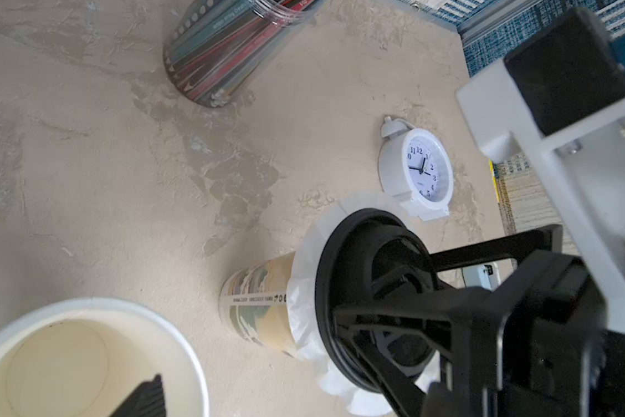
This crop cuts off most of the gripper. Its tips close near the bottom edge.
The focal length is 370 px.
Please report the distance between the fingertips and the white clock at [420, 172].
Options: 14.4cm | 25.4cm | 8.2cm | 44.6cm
44.6cm
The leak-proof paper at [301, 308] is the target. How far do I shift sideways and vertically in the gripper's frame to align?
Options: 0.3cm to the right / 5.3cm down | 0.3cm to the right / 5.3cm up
0.3cm to the right / 5.3cm down
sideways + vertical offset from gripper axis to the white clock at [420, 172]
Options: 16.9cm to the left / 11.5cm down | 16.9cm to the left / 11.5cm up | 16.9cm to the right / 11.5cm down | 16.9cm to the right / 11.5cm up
16.9cm to the right / 11.5cm down
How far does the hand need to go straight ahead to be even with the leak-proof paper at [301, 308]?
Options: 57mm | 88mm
88mm
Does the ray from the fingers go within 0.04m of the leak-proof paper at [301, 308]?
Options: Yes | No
No
